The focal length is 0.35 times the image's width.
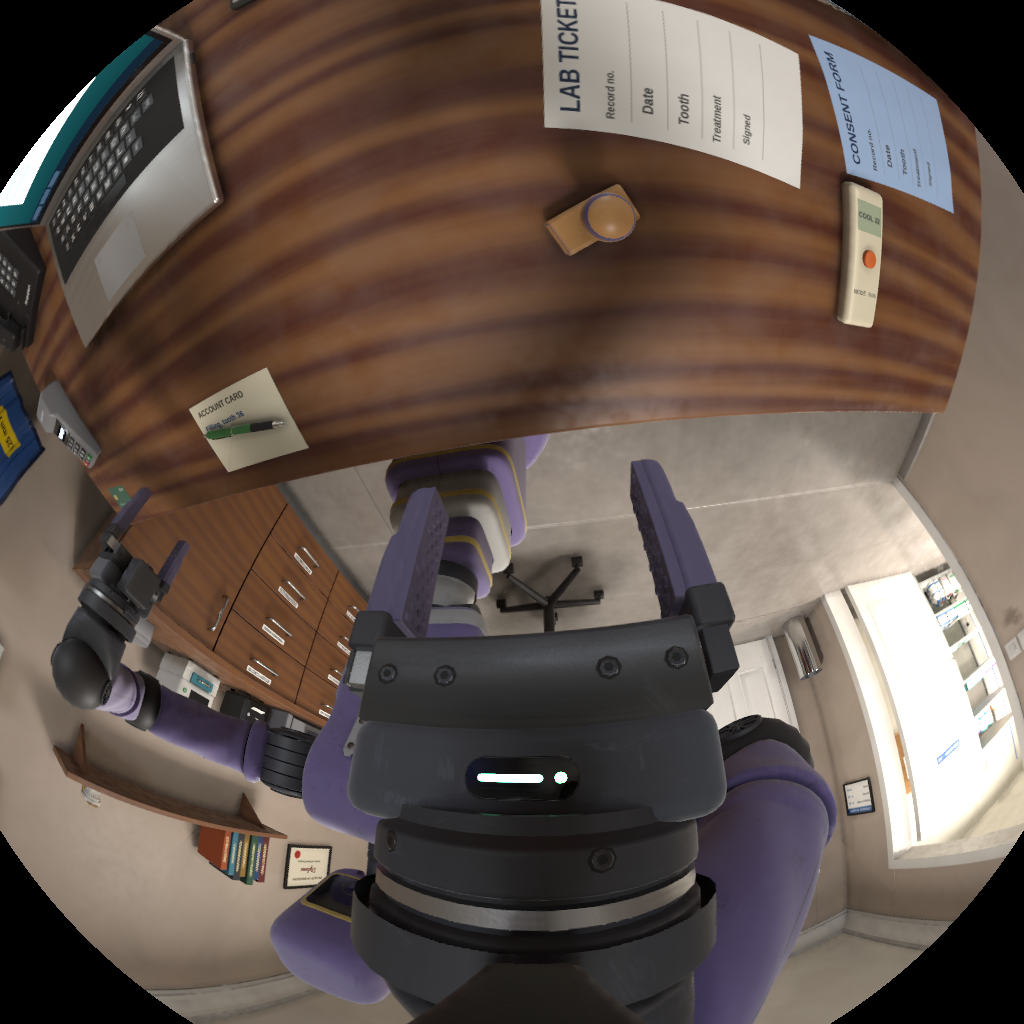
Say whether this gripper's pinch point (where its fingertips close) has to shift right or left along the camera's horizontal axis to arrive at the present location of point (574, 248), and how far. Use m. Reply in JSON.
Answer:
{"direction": "right", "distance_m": 0.035}

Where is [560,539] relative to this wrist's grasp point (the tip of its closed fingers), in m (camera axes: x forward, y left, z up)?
(1.424, -0.201, -0.126)

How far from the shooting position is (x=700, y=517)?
1.437 metres

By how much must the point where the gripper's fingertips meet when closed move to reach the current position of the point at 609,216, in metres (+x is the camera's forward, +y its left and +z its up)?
(0.013, -0.043, 0.148)

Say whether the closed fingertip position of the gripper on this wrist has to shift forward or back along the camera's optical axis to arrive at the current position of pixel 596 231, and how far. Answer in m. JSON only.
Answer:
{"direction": "forward", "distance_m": 0.024}

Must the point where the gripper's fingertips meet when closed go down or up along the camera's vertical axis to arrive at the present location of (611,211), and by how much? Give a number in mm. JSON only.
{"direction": "up", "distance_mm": 151}

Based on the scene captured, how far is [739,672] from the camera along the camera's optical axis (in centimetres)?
224.3

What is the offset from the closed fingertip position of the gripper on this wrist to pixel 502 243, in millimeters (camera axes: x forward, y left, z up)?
(84, 15, 187)

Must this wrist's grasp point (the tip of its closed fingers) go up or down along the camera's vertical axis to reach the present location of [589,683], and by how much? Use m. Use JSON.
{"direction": "down", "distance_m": 0.039}

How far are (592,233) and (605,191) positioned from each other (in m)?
0.063

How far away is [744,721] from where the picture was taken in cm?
17.1

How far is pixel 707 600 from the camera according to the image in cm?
7.4

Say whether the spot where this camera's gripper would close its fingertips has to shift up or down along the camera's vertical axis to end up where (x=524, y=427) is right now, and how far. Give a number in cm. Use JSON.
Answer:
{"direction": "up", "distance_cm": 7.0}

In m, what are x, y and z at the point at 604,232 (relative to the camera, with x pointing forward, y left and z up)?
(0.152, -0.050, 0.152)

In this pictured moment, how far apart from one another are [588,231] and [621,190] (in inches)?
2.60

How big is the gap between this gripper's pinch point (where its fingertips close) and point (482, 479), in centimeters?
51.8

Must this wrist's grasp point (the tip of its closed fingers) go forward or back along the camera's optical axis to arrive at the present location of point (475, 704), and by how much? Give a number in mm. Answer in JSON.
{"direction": "back", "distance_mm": 70}

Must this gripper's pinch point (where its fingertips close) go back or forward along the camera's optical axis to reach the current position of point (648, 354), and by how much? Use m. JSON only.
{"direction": "forward", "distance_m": 0.140}

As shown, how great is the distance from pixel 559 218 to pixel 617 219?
0.065 m

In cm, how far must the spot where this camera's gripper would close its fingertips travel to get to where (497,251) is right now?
20.4
